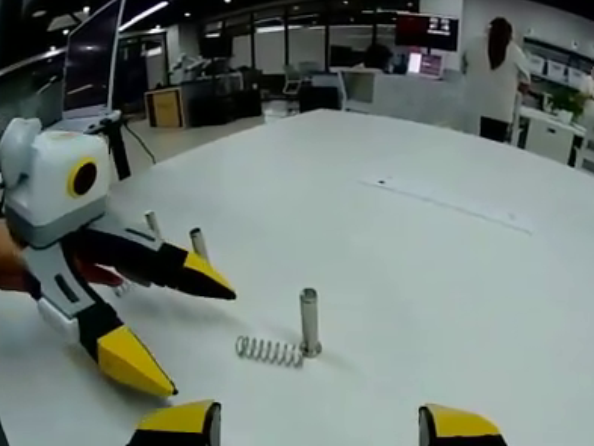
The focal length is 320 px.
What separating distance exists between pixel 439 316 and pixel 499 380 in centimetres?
8.1

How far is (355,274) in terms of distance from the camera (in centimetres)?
31.0

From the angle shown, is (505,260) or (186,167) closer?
(505,260)

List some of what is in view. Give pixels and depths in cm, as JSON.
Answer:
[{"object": "pin", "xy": [310, 321], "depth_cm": 20.9}]

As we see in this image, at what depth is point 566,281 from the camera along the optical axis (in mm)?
278

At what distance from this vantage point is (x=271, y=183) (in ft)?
1.72

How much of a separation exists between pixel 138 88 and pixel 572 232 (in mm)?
6617

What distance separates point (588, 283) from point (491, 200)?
226 mm

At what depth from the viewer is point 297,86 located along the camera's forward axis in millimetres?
5311

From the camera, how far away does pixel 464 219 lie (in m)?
0.41

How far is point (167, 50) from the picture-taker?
5.46 metres

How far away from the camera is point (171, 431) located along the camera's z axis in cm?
7.1

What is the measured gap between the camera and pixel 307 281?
303 millimetres

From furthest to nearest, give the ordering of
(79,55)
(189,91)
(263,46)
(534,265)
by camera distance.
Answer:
(263,46) > (189,91) > (79,55) > (534,265)

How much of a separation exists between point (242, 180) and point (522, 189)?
1.736 feet

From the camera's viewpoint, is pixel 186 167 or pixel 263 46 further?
pixel 263 46

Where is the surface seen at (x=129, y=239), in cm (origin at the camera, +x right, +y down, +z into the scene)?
(-12.7, 0.9, 21.9)

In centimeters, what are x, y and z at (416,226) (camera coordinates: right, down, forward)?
(15.2, 0.1, 39.2)
